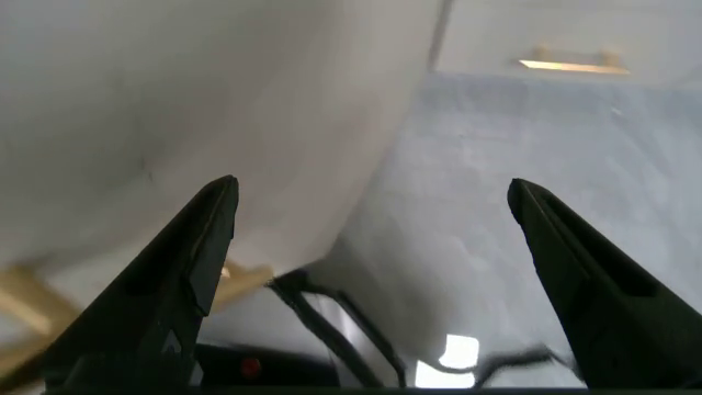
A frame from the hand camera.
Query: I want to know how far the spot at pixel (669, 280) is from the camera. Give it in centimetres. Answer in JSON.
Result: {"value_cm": 65.6}
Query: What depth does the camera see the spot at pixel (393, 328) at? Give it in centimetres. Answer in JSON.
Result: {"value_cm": 71.9}
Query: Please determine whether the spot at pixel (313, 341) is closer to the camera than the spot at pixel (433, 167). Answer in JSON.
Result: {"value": true}
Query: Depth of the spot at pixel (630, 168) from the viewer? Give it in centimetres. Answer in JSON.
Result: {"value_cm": 68.8}
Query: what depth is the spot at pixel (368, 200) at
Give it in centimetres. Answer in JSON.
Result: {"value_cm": 75.4}
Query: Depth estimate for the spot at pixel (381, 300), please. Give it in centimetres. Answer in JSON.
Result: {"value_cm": 72.6}
